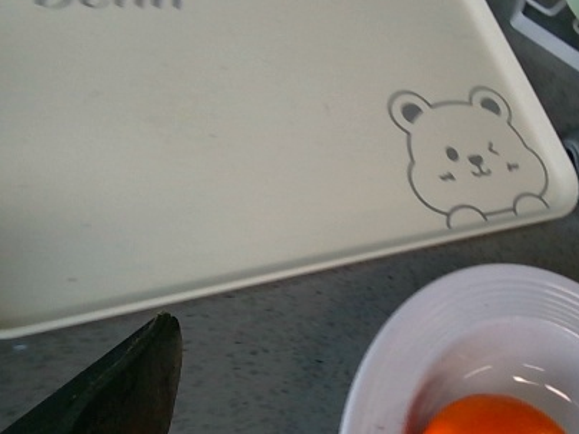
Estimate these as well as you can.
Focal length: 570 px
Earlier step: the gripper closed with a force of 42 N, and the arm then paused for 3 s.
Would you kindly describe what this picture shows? A cream tray with a winking bear drawn on it lies on a dark speckled surface, next to a pale bowl holding a bright orange object.
The tray at (185,149) — depth? Use mm. 315 millimeters
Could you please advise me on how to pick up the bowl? Grip it gently by the rim and keep it level so that its contents stay inside.
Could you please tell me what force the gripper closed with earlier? The gripper closed with a force of 42 N.
Estimate the distance that separates the point at (384,317) and the tray at (185,149). Use mm. 140 millimeters
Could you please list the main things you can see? Cream tray, pale bowl, bright orange object, dark gripper tip
